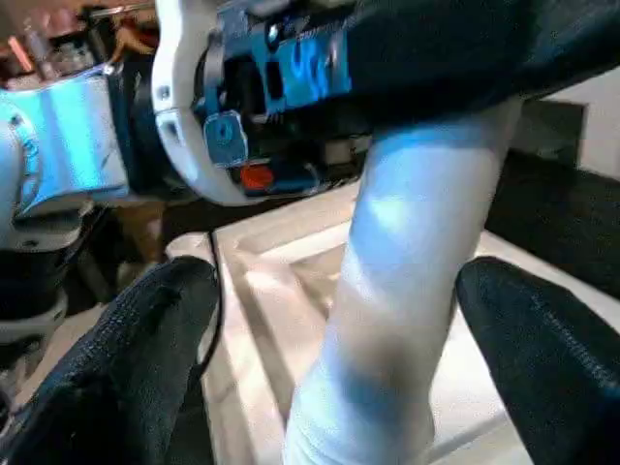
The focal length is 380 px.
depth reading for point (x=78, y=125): 6 inches.
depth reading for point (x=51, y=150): 7 inches.
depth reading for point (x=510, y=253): 19 inches.
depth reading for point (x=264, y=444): 12 inches.
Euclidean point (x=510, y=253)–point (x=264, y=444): 15 inches.
